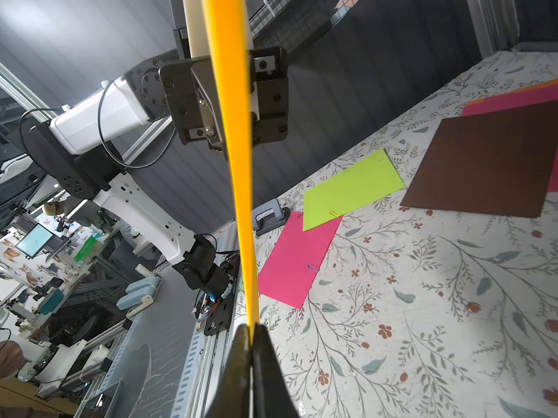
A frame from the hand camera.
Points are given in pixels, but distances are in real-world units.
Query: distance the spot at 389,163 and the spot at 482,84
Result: ~219mm.
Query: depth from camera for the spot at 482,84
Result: ~501mm.
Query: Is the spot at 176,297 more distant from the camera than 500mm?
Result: Yep.
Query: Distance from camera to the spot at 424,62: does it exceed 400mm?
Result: Yep.
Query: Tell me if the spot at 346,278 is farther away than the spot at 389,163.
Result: Nope.
